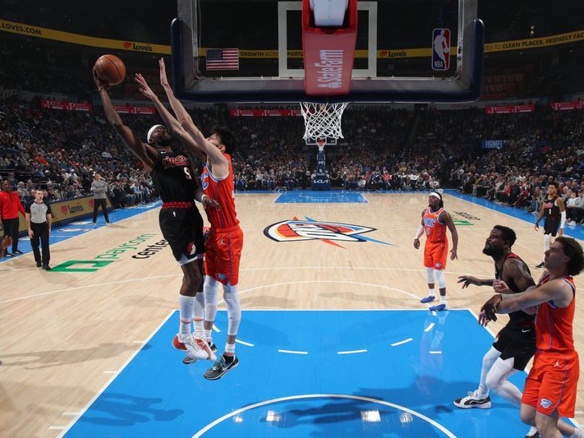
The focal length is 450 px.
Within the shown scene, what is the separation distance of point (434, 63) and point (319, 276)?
4.31 metres

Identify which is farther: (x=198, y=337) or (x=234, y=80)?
(x=234, y=80)

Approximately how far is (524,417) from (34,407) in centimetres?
418

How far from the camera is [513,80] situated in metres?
32.8

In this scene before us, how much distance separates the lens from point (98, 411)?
4106mm

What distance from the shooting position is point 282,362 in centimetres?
508

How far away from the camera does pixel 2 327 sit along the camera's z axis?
6.19m

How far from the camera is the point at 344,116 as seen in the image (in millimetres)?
34077

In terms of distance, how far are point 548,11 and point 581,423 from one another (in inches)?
1249

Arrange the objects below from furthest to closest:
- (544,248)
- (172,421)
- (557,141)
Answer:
(557,141) > (544,248) > (172,421)

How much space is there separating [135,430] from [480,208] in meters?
18.1

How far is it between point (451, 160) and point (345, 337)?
2790cm

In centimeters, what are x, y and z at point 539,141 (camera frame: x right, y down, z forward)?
(1540, -481, 2859)

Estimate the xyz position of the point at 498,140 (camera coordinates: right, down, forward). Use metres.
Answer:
(14.16, -5.42, 31.47)

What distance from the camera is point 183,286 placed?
412 centimetres

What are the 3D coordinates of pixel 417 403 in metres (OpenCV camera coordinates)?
(1.17, 1.73, 4.26)

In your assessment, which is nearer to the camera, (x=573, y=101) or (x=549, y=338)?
(x=549, y=338)

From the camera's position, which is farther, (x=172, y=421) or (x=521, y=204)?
(x=521, y=204)

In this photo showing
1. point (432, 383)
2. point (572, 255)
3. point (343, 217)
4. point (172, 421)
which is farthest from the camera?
point (343, 217)

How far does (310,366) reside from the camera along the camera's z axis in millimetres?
5030

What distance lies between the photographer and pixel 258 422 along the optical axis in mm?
3939

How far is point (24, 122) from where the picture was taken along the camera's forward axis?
2456cm

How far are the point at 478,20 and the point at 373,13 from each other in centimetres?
185
